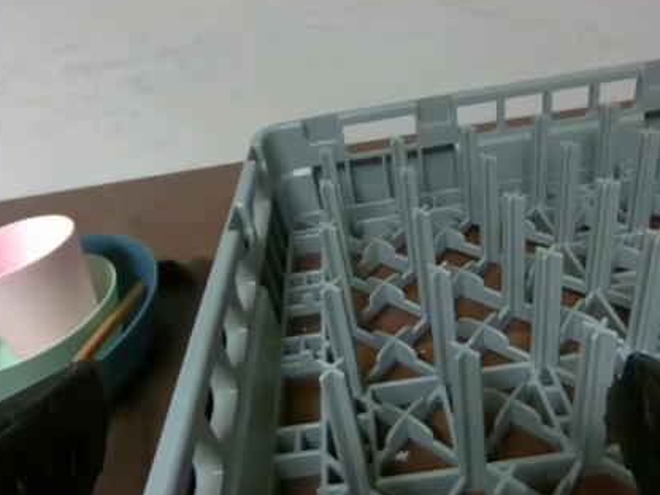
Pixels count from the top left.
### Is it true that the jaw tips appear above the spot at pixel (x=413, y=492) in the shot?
Yes

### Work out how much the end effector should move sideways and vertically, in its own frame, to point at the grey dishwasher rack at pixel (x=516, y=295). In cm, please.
Right: 10.2 cm / down: 11.1 cm

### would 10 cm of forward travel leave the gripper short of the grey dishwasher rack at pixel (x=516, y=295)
Yes

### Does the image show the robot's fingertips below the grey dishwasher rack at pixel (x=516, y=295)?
Yes

